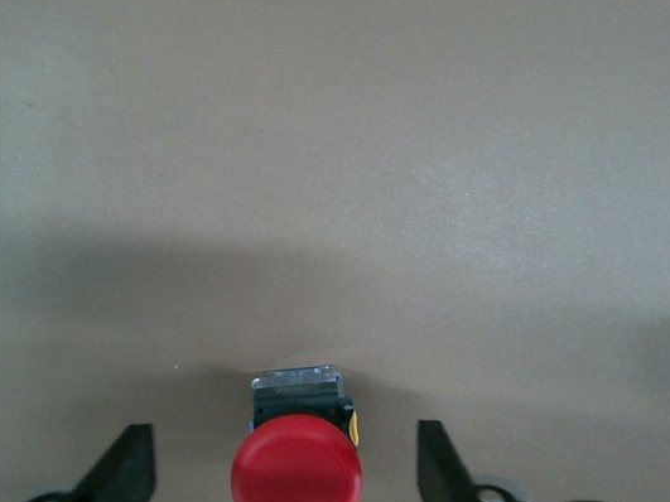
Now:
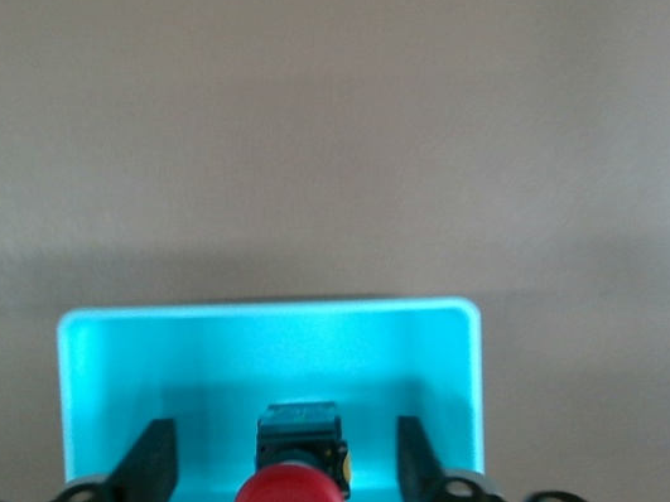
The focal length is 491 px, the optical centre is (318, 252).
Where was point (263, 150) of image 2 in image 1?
out of view
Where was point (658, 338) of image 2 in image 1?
[77, 164]
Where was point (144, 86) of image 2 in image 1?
out of view
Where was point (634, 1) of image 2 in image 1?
out of view
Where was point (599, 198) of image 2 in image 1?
[35, 0]
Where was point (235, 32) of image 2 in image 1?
out of view
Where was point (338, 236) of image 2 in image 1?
out of view
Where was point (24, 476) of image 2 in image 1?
out of view
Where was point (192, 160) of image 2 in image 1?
out of view
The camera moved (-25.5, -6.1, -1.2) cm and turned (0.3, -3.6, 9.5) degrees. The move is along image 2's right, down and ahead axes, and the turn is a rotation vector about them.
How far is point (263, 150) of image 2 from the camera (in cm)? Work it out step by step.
Same point in image 1: out of view, so can't triangulate
Depth by eye ≈ 23.0 cm
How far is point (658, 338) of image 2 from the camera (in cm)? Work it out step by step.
Same point in image 1: (77, 164)
Lens distortion: small
With the camera's turn undone = (77, 164) rotated by (-0.3, 3.6, -9.5) degrees = (104, 206)
Shift in x = 104 - 658 = -554 px
Pixels from centre = 104 - 318 = -214 px
Depth = (focal length * move right - pixels from centre * move ahead) / shift = (491 * (-25.5) - (-214) * (-1.2)) / (-554) = (-12520.5 - 256.8) / (-554) = -12777.3 / (-554) = 23.1 cm
